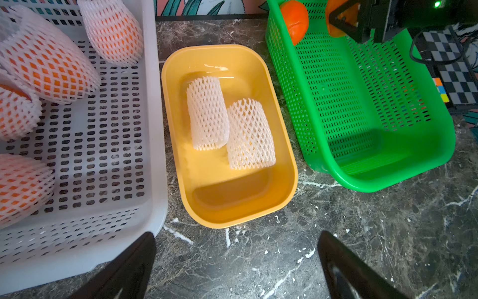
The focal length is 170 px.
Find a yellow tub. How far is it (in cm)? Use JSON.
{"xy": [226, 196], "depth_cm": 27.3}
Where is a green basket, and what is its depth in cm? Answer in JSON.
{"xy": [372, 121], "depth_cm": 37.1}
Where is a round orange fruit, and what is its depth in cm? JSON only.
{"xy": [294, 11], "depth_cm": 30.1}
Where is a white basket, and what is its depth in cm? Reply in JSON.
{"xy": [93, 139], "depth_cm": 25.8}
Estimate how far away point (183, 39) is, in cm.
32.9
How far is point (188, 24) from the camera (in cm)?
33.9
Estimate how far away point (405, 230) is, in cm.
33.1
